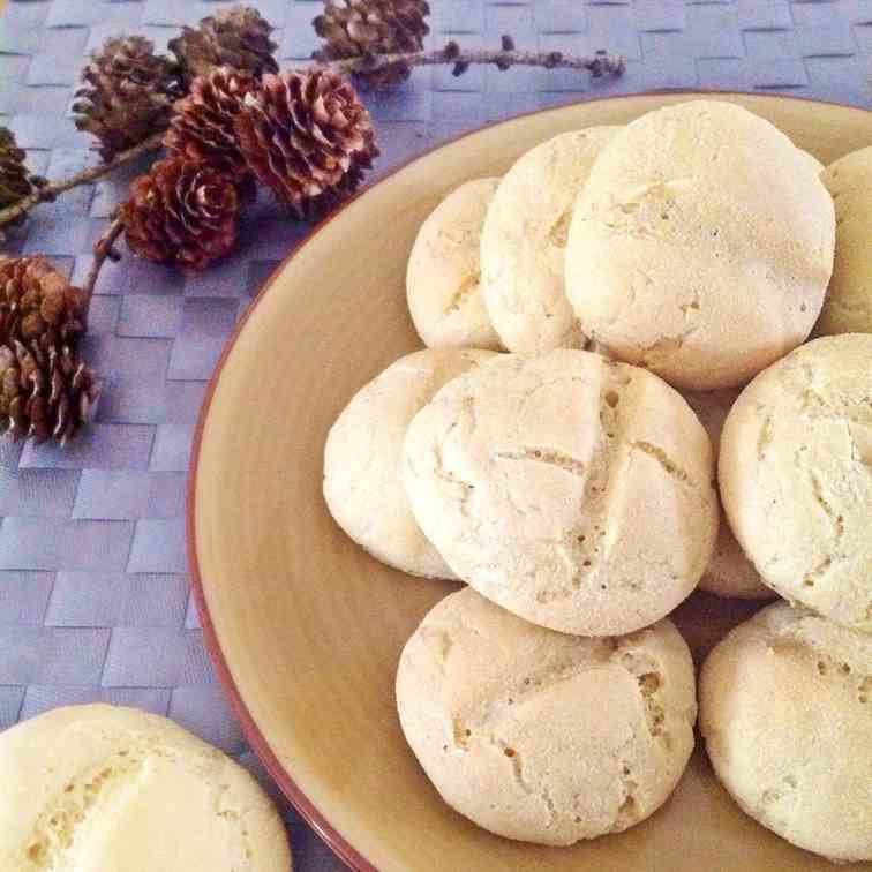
[INFO] lens-to-small pine cone located at (x=307, y=137) distance: 37.6 centimeters
[INFO] distance from camera to the round bread roll located at (x=566, y=490): 28.9 centimeters
[INFO] the thin twig located at (x=486, y=55) depth value: 42.5 centimeters
[INFO] the point at (x=655, y=273) depth from viewpoint: 30.0 centimeters
[INFO] the point at (x=572, y=70) depth value: 43.9 centimeters
[INFO] the round bread roll located at (x=566, y=490) to the thin twig located at (x=486, y=55) straight line: 17.8 centimeters
[INFO] the point at (x=370, y=273) observed depth: 35.9 centimeters
[INFO] the point at (x=557, y=43) observed depth: 44.4 centimeters
